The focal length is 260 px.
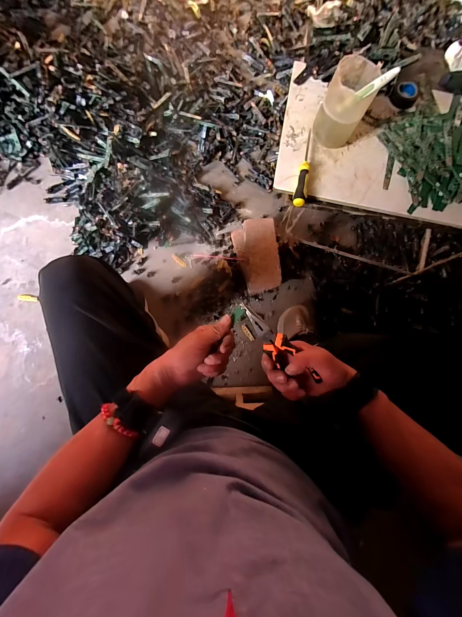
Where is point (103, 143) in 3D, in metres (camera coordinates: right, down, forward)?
(-0.430, -0.555, 0.870)

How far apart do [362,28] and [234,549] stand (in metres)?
0.830

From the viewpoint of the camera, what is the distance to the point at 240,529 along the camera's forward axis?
0.820 feet

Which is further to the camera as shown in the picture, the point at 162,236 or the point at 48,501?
the point at 162,236

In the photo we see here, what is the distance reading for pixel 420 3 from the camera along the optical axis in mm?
972

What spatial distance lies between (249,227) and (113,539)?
2.506ft

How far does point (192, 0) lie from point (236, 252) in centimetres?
100.0

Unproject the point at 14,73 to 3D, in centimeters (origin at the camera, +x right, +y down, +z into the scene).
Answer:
(-63.4, -68.6, 75.6)

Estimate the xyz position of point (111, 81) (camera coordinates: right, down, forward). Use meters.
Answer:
(-0.372, -0.704, 0.803)

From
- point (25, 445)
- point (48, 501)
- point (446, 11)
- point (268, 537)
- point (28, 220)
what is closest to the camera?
point (268, 537)

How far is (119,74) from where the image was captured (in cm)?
84.1

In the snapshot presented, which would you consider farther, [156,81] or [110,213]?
[156,81]

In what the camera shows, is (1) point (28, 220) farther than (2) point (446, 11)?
No

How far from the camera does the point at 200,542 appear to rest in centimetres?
23.3

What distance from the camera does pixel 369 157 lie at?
490 mm

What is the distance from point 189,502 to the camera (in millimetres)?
268

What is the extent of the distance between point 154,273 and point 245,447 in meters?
0.674

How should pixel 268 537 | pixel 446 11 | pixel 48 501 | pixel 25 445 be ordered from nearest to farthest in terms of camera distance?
pixel 268 537 < pixel 48 501 < pixel 25 445 < pixel 446 11

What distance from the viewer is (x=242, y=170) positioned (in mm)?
948

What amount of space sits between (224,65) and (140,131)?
43.6 cm

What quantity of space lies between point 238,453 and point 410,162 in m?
0.580

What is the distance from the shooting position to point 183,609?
185mm

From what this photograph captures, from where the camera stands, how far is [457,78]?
19.88 inches
